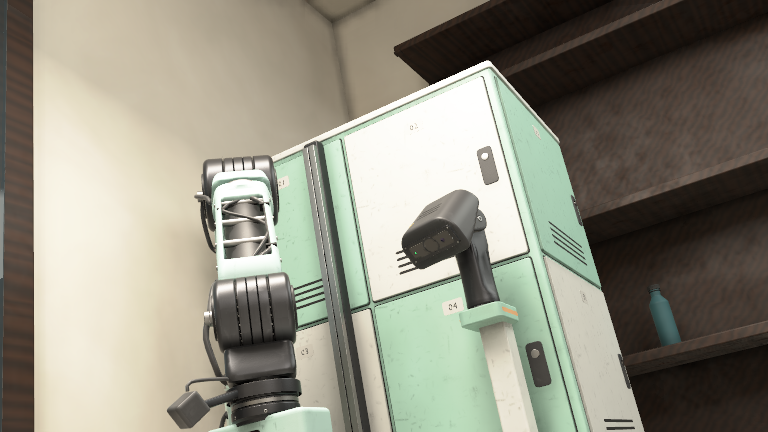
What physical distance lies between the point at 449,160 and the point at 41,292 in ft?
2.12

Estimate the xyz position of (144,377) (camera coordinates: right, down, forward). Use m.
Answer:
(-0.399, 0.269, 1.224)

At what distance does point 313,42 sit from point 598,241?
106.0cm

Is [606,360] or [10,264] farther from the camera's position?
[606,360]

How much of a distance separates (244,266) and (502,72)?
1.18 meters

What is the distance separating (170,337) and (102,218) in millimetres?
240

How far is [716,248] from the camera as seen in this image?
1.63 meters

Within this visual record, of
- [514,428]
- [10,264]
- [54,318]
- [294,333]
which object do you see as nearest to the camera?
[294,333]

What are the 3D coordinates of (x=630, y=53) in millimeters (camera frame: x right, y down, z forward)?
(591, -389, 1762)

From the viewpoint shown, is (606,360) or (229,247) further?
(606,360)

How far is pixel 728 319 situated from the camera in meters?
1.59

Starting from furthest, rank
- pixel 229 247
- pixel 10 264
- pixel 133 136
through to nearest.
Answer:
1. pixel 133 136
2. pixel 10 264
3. pixel 229 247

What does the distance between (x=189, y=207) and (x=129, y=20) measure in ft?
1.33

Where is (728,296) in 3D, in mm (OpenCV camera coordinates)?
(748, 175, 1596)

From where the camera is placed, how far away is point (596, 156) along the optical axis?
181.7 cm

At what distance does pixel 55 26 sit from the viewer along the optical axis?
1.31 m

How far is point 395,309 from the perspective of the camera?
1118 mm

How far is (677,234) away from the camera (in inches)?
66.11

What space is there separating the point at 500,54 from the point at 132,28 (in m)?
0.98

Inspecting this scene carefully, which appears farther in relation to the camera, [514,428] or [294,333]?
[514,428]

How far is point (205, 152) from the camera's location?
1580 millimetres

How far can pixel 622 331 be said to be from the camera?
168.7cm

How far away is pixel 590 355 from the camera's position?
1.08 meters
